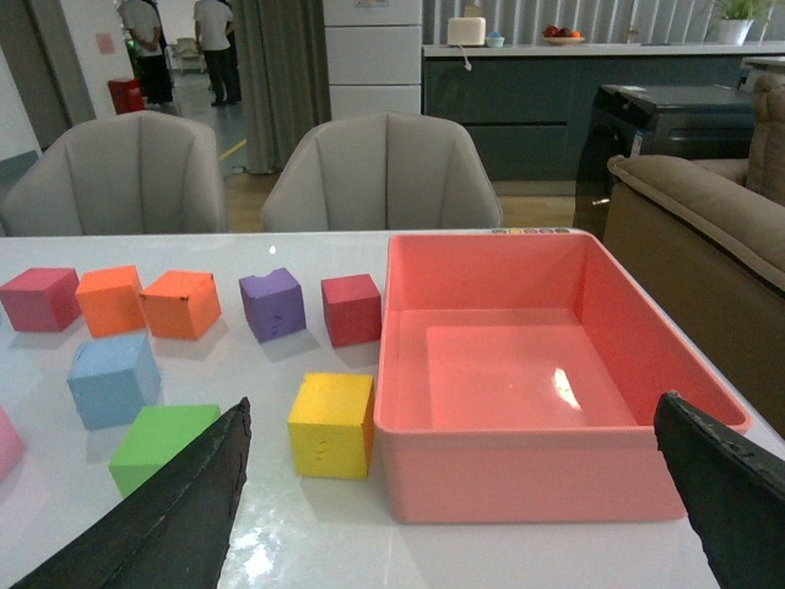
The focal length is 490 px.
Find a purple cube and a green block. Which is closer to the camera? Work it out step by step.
Purple cube: at (274, 306), depth: about 56.6 cm
Green block: at (162, 430), depth: about 37.0 cm
Compare the depths: 37.0 < 56.6
Answer: green block
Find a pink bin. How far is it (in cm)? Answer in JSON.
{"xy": [530, 361], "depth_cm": 53.8}
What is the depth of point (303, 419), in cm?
37.8
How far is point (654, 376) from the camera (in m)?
0.425
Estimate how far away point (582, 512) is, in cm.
35.5
